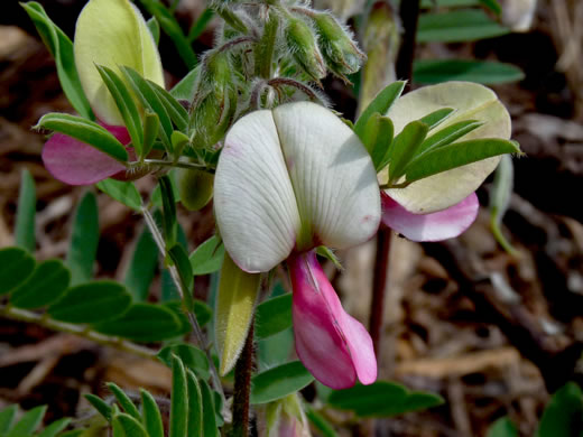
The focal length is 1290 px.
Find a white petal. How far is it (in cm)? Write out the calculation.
Location: (255, 195)
Edges: (249, 114), (260, 270)
Size in pixels = sqrt((260 - 249)^2 + (270 - 114)^2) = 156 px
True size ≈ 1.6 cm
Distance from the camera = focal length * true size / size in pixels = 1290 * 1.6 / 156 = 13.2 cm
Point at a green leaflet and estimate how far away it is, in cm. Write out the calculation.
Location: (234, 312)
Edges: (225, 373), (238, 267)
Size in pixels = sqrt((238 - 225)^2 + (373 - 267)^2) = 107 px
True size ≈ 1.2 cm
Distance from the camera = focal length * true size / size in pixels = 1290 * 1.2 / 107 = 14.5 cm
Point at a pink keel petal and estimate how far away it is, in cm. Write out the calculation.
Location: (327, 329)
Edges: (293, 256), (353, 384)
Size in pixels = sqrt((353 - 293)^2 + (384 - 256)^2) = 141 px
True size ≈ 1.6 cm
Distance from the camera = focal length * true size / size in pixels = 1290 * 1.6 / 141 = 14.6 cm
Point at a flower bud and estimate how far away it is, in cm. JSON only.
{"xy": [338, 45], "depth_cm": 14.5}
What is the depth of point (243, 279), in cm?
14.5
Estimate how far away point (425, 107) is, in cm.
15.4
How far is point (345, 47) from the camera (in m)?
0.15
